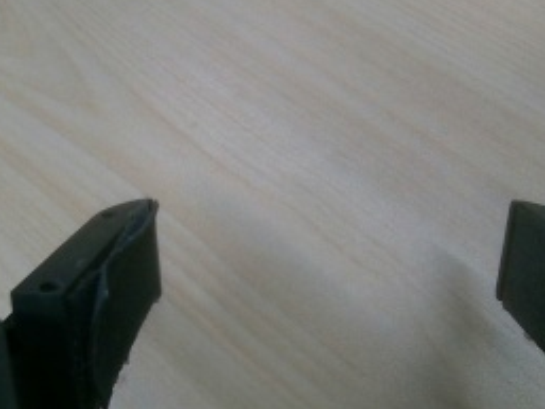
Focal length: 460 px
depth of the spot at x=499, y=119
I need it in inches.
Around 5.0 inches.
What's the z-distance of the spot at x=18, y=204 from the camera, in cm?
It's roughly 13.4 centimeters from the lens.
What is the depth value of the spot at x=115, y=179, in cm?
Around 13.4 centimeters.
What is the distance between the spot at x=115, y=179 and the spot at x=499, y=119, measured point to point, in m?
Somewhere around 0.111 meters.
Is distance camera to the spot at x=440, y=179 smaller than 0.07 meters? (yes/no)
no
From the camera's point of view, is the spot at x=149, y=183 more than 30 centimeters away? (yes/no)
no
